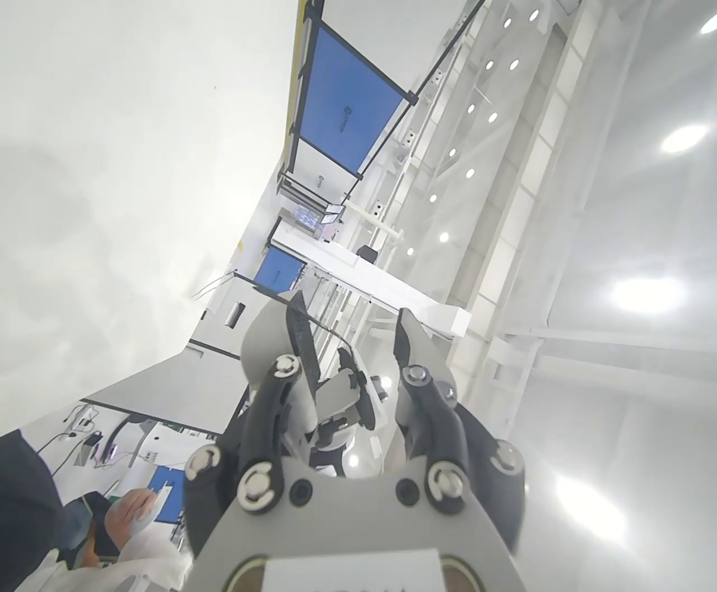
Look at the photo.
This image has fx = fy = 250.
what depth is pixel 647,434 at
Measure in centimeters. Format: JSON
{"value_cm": 208.6}
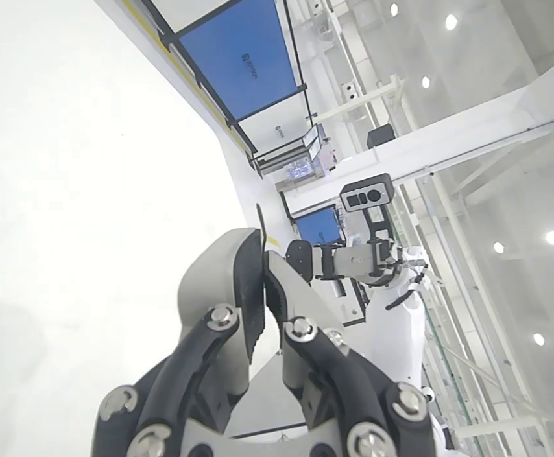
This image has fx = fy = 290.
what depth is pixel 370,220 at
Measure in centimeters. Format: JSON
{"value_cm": 40.9}
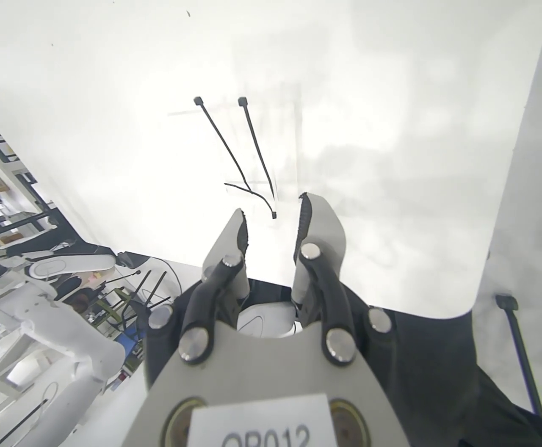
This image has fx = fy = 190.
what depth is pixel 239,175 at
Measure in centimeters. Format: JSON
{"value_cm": 20.3}
